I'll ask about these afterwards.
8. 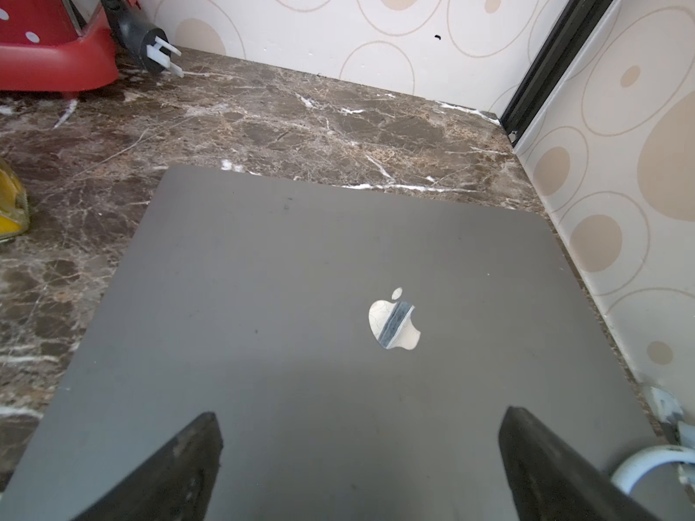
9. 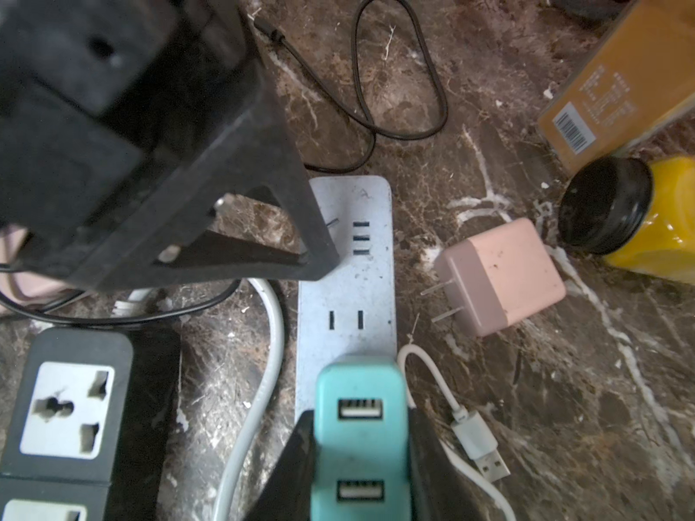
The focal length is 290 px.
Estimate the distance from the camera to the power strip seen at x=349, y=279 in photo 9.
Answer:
It's about 13.2 centimetres away.
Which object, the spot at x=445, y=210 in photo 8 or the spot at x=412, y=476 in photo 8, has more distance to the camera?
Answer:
The spot at x=445, y=210 in photo 8, by depth.
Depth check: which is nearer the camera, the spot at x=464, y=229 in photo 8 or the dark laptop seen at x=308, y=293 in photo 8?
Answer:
The dark laptop seen at x=308, y=293 in photo 8, by the look of it.
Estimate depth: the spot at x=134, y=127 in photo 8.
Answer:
Around 24.7 centimetres.
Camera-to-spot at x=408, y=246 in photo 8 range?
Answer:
Looks like 20.8 centimetres.
